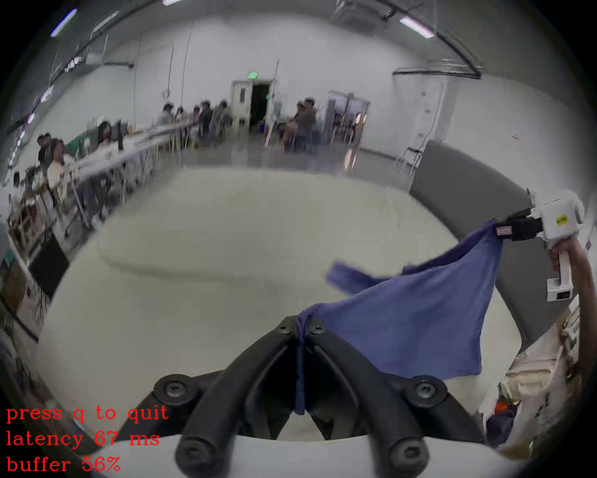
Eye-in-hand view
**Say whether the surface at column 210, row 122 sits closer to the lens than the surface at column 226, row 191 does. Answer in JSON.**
{"estimate": false}

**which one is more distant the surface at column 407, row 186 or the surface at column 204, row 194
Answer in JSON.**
{"estimate": "surface at column 407, row 186"}

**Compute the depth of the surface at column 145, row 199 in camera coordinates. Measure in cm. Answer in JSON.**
{"estimate_cm": 68.0}

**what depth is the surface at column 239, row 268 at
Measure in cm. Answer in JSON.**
{"estimate_cm": 47.8}

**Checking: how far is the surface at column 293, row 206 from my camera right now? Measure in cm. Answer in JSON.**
{"estimate_cm": 79.0}

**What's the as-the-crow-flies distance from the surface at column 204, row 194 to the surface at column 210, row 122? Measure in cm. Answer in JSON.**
{"estimate_cm": 385.8}

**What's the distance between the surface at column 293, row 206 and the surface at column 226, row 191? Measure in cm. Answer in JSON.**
{"estimate_cm": 35.1}

